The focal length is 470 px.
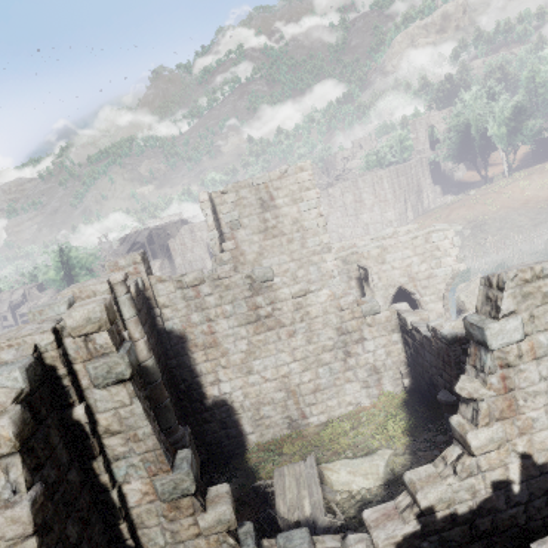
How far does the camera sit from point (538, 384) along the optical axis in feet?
29.1

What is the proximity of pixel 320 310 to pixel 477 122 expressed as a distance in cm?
4924

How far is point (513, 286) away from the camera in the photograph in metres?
8.52

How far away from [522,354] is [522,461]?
214cm

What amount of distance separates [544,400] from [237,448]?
12.1 meters

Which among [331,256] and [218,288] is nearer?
[218,288]

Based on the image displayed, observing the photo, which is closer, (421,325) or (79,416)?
(79,416)

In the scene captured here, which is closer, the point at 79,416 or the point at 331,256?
the point at 79,416

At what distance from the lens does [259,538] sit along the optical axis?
1302 centimetres

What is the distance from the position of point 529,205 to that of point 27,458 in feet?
171

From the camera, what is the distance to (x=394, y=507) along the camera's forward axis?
9423 millimetres

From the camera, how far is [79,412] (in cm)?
761

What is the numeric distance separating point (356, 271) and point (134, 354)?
16.4 m

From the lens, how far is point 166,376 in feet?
53.4

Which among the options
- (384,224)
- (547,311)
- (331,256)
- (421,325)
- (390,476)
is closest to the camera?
(547,311)

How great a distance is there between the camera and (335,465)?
14515mm

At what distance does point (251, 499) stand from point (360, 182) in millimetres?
39100

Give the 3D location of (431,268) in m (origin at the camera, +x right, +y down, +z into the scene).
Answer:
(7.53, -0.15, 23.23)

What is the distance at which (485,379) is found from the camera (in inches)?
345

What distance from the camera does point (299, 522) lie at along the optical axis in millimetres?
13176

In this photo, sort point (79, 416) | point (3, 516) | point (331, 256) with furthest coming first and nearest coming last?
point (331, 256) → point (79, 416) → point (3, 516)

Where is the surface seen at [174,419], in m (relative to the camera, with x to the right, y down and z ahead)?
(-2.78, 4.07, 12.72)

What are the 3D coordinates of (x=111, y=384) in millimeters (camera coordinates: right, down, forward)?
(-2787, 1911, 7876)
